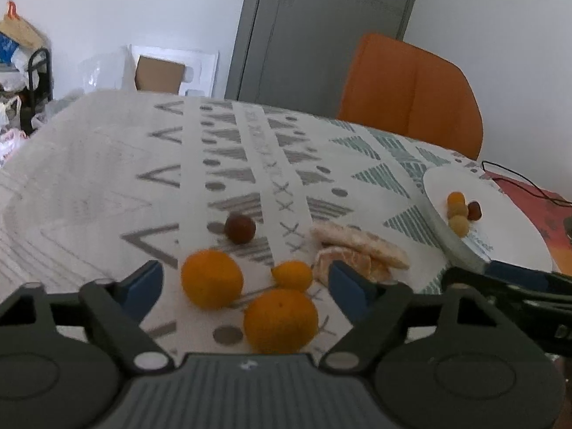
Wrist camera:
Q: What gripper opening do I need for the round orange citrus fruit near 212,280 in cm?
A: 3.6 centimetres
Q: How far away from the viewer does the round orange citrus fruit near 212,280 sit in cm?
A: 18.7 centimetres
